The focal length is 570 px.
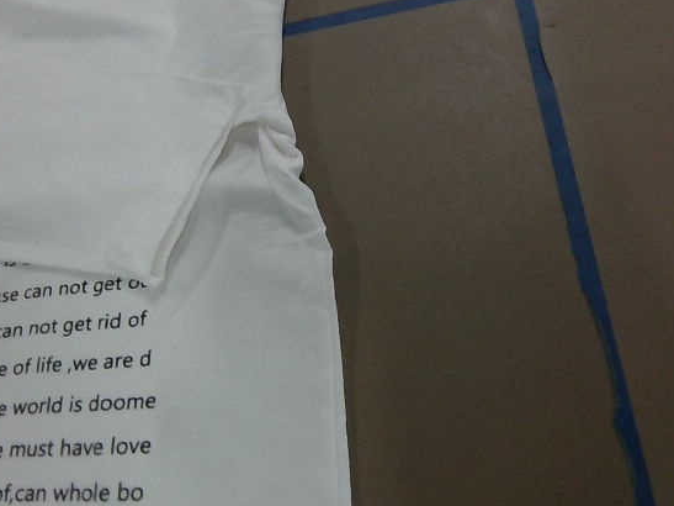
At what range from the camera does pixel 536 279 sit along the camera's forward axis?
0.283 metres

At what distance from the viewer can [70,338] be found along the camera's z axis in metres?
0.316

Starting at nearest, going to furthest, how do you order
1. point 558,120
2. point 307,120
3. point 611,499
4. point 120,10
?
point 611,499 → point 558,120 → point 307,120 → point 120,10

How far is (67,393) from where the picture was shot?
0.305 m

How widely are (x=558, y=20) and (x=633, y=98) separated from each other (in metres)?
0.063

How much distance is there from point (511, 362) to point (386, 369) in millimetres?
60

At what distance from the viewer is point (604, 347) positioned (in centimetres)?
26.7

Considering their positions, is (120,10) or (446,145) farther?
(120,10)

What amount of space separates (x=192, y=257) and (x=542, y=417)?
19.8 centimetres

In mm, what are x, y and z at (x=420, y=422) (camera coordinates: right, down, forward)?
(40, 80, 272)

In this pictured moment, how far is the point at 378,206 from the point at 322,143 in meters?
0.053

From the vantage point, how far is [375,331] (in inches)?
11.42

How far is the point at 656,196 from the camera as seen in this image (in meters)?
0.284

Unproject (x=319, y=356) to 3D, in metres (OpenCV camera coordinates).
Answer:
(-0.009, 0.052, 0.289)

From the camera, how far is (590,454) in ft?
0.836

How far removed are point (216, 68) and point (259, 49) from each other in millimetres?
29

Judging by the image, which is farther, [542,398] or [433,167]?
[433,167]

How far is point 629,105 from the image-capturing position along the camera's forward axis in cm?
30.2

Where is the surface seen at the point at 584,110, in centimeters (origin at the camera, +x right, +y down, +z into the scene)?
(13.1, -7.6, 30.5)

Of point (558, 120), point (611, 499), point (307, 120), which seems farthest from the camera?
point (307, 120)

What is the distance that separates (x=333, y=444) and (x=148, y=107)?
23.2 cm

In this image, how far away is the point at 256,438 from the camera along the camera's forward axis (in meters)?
0.282
